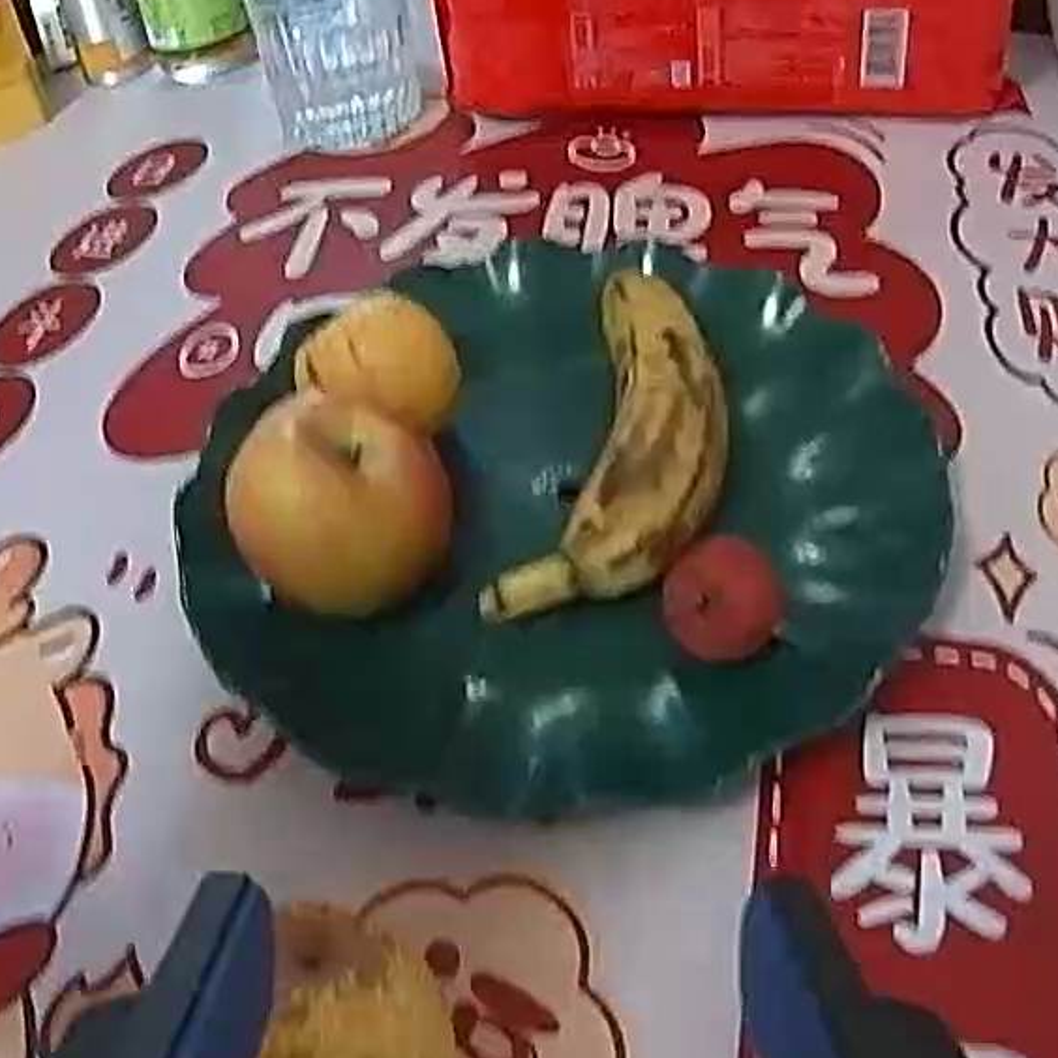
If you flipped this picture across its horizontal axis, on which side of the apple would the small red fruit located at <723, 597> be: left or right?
right

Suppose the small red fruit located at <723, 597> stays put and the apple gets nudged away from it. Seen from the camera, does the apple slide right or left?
left

